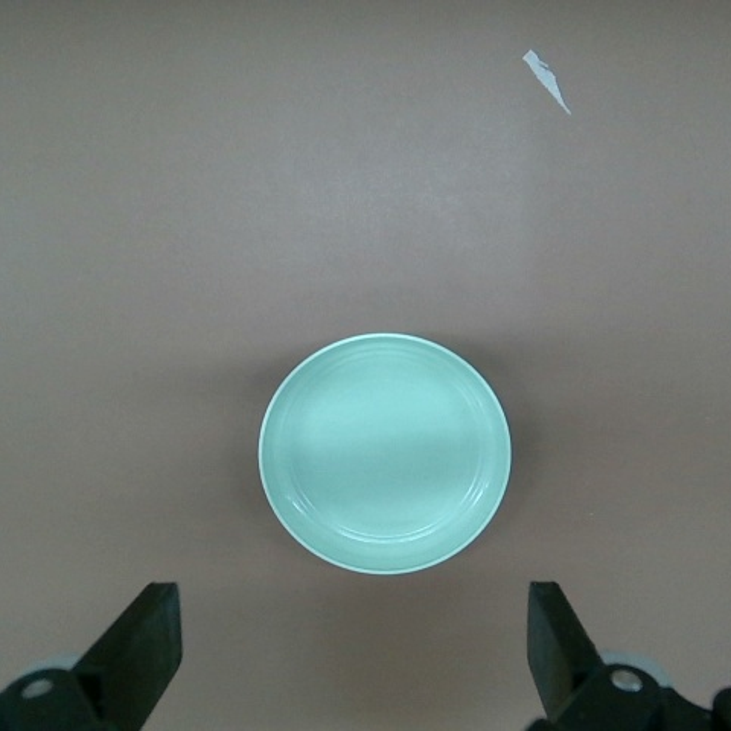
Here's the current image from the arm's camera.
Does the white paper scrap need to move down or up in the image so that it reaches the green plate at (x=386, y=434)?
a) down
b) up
a
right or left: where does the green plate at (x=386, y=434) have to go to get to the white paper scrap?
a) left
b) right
b
